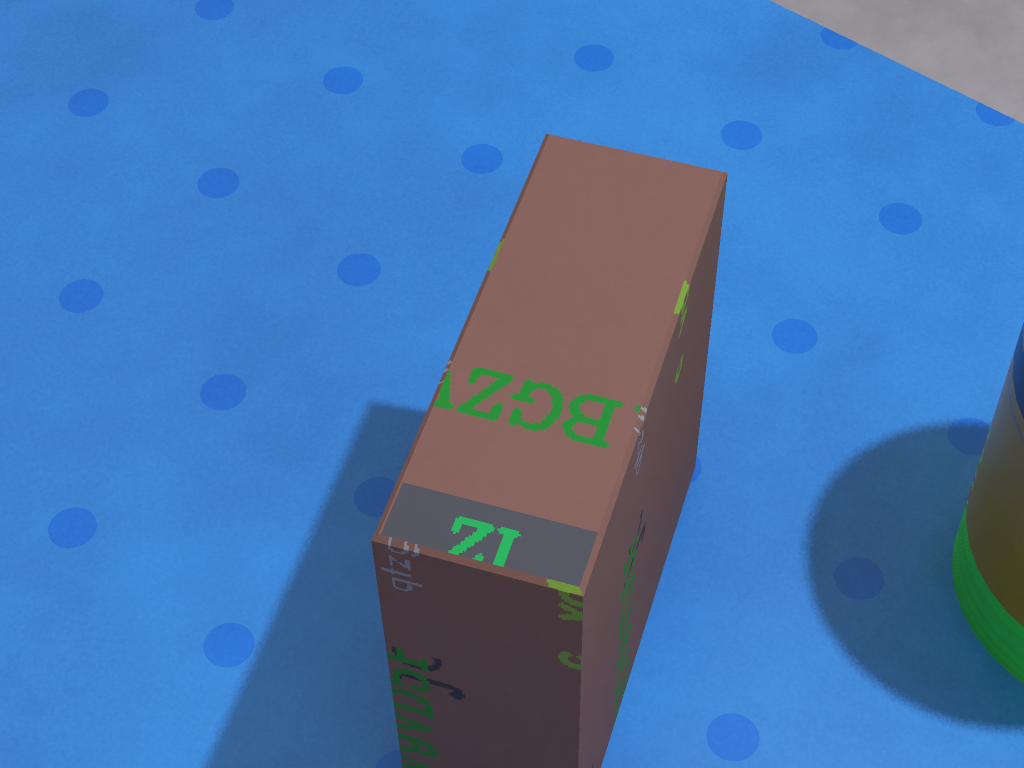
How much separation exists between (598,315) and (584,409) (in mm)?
17

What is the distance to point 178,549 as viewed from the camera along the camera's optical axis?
34.4 cm

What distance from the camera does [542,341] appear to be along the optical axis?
269 mm

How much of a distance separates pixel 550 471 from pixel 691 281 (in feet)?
0.14

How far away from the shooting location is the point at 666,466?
30.4 centimetres

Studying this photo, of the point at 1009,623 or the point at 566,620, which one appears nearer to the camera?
the point at 566,620

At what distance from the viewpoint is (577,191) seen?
11.29 inches

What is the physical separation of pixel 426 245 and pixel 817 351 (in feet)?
0.28

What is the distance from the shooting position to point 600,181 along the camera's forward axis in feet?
0.94

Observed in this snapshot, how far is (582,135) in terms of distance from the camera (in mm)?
408

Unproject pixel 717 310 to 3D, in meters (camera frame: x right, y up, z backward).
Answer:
(0.042, 0.015, -0.377)

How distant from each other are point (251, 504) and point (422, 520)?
4.20 inches

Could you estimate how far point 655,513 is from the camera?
305mm

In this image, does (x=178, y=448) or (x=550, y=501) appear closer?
(x=550, y=501)

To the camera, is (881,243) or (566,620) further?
(881,243)

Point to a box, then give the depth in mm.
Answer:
(552, 466), 255 mm

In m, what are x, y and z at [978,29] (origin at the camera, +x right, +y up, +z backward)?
(0.386, 0.293, -1.538)

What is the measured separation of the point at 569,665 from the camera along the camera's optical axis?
25.9cm
